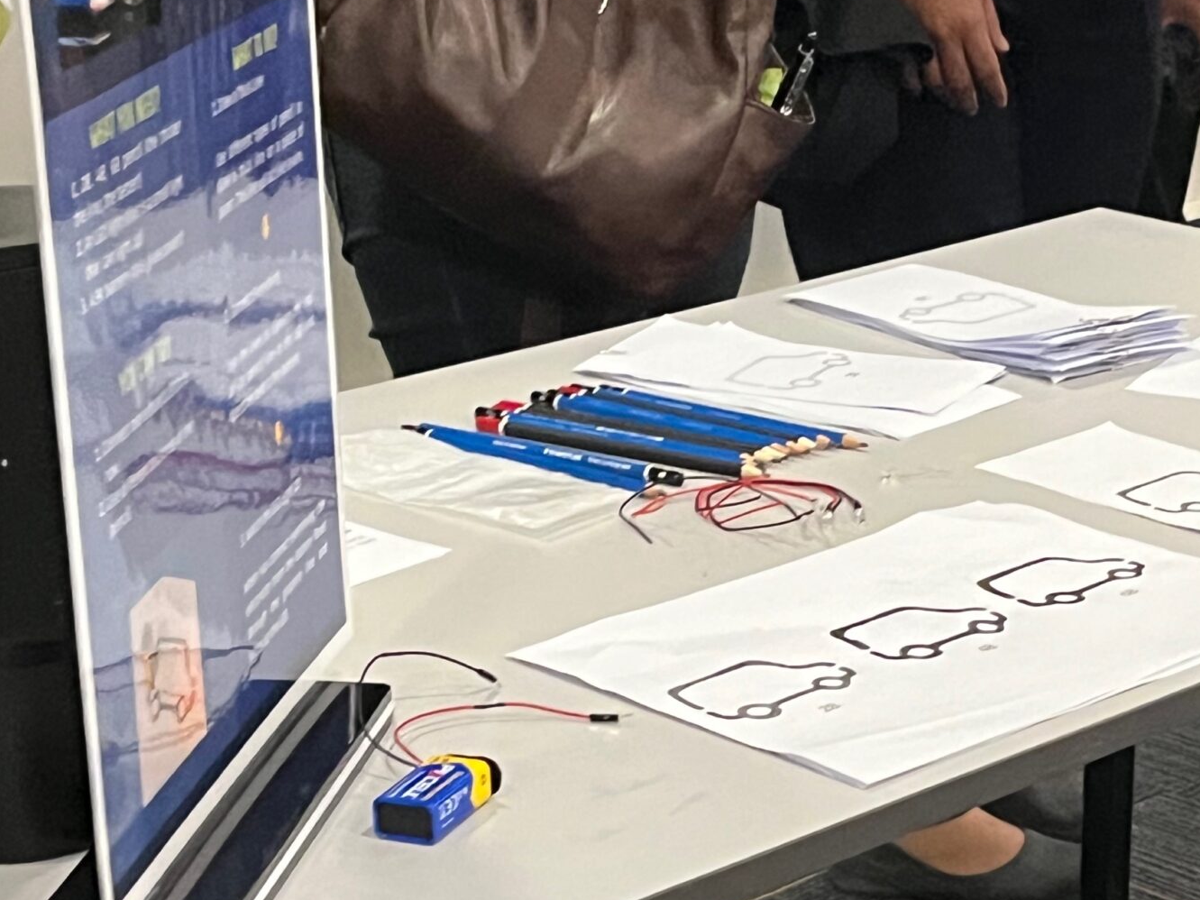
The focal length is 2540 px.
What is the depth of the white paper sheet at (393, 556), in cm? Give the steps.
Edges: (345, 576), (445, 547)
Real size across the line of sight: about 5.1 cm
Apparent size = sqrt((445 - 345)^2 + (576 - 547)^2) = 104 px
Distance from the camera = focal length * real size / apparent size = 2540 * 5.1 / 104 = 124.6 cm
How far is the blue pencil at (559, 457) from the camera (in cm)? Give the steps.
Edges: (410, 425), (676, 485)
Real size across the line of sight: about 14.7 cm
Apparent size = sqrt((676 - 410)^2 + (485 - 425)^2) = 273 px
Distance from the camera = focal length * real size / apparent size = 2540 * 14.7 / 273 = 136.8 cm
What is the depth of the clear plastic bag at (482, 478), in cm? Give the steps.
Edges: (339, 443), (615, 512)
Real size across the line of sight: about 15.0 cm
Apparent size = sqrt((615 - 339)^2 + (512 - 443)^2) = 284 px
Distance from the camera = focal length * real size / apparent size = 2540 * 15.0 / 284 = 134.2 cm
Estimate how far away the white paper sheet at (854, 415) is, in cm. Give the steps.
Edges: (695, 399), (1015, 393)
Real size across the line of sight: about 18.3 cm
Apparent size = sqrt((1015 - 695)^2 + (399 - 393)^2) = 320 px
Distance from the camera = focal length * real size / apparent size = 2540 * 18.3 / 320 = 145.3 cm
